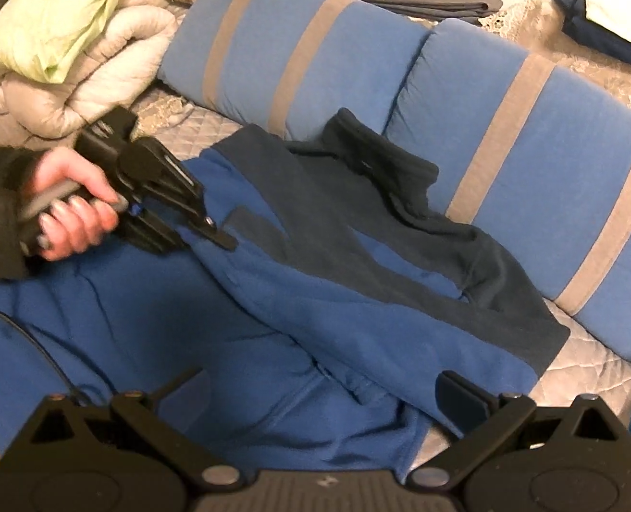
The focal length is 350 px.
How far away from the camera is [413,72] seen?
523 millimetres

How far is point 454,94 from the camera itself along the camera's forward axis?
486 mm

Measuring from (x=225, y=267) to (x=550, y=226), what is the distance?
1.456 feet

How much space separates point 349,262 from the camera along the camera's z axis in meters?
0.431

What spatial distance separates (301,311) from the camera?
1.233 feet

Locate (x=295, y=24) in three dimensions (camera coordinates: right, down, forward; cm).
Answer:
(-4.1, -45.3, 58.8)

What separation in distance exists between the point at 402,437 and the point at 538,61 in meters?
0.556

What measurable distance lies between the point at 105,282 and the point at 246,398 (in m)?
0.203

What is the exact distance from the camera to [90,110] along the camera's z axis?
2.207 ft

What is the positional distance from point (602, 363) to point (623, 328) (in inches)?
2.51

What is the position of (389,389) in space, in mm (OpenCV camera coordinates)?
(71, 127, 319)

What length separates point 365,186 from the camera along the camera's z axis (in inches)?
20.88

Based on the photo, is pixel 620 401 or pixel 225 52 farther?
pixel 225 52

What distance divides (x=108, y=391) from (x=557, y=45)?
2.619 feet

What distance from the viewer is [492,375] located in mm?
322

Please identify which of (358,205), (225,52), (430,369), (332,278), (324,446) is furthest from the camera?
(225,52)

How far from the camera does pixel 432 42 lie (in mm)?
495

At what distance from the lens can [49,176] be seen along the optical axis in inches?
9.47

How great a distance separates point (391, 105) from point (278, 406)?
1.662 ft

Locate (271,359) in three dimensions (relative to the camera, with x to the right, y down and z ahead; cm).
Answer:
(-4.3, 9.9, 33.2)

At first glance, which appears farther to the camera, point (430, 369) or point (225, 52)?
point (225, 52)

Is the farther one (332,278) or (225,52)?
(225,52)

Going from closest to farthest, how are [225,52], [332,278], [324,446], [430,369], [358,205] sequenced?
[324,446] → [430,369] → [332,278] → [358,205] → [225,52]
